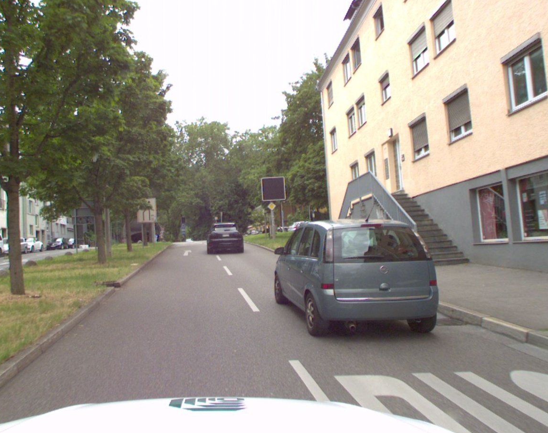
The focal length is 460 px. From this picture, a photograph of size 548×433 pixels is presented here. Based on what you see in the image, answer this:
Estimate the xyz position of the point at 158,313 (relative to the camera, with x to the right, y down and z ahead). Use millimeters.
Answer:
(-2094, 1707, 7959)

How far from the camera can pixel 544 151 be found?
35.6 feet

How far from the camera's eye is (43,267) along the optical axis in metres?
16.3

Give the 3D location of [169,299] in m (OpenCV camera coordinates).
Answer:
(-2.25, 1.73, 9.49)

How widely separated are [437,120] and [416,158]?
6.92ft

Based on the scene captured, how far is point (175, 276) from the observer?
1373 cm

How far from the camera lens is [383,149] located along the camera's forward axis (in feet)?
66.9

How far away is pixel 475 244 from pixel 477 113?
347 centimetres

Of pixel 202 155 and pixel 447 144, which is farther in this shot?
pixel 202 155

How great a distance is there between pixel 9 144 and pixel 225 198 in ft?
200

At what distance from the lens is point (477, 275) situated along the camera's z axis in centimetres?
1113

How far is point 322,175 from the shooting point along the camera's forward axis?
31.1 meters

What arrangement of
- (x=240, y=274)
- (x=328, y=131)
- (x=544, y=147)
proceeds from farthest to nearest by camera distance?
(x=328, y=131) → (x=240, y=274) → (x=544, y=147)

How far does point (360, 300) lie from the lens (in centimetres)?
568

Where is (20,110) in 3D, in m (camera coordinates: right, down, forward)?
(-5.57, -2.29, 9.33)

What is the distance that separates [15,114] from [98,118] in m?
1.72

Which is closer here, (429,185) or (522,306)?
(522,306)

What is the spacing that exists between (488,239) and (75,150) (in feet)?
36.1

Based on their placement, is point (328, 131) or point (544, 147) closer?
point (544, 147)

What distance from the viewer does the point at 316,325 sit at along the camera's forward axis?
6.01 metres

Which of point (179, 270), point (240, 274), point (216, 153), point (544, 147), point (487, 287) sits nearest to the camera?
point (487, 287)

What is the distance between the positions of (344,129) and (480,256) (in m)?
13.6

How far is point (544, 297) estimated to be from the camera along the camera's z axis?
26.8 feet
